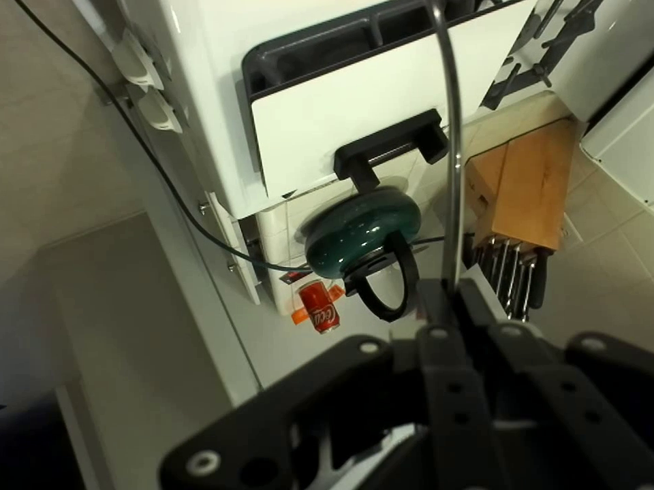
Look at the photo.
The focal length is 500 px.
From where this photo was taken, how far away is the surface at (266, 361) (centimeters)?
Answer:
146.1 centimetres
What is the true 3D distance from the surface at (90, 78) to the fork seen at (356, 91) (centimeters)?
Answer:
I don't see the fork anywhere in the frame.
Taking depth into account, what's the distance between the surface at (2, 438) and the surface at (408, 454) (centimeters)?
Answer:
582.0 centimetres
Locate a green kettle and estimate the distance from the camera (centimeters).
Answer:
(357, 231), 82.2 centimetres
What is the Euclidean distance between the knife block seen at (527, 184) and the surface at (96, 282) (centimeters)?
Answer:
226.1 centimetres
